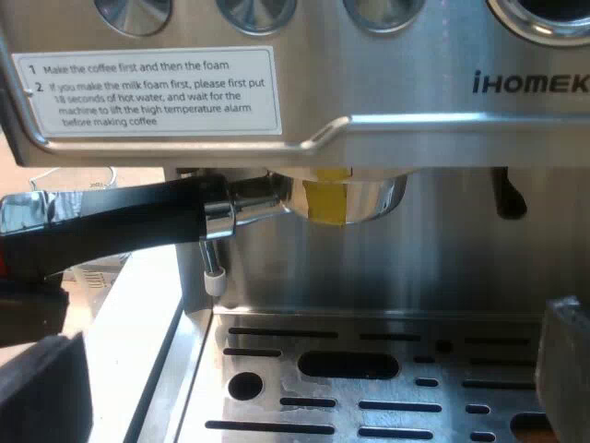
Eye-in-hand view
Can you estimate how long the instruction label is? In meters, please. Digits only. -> 0.068
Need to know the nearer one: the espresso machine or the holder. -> espresso machine
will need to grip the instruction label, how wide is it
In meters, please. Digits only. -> 0.025
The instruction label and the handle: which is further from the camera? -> handle
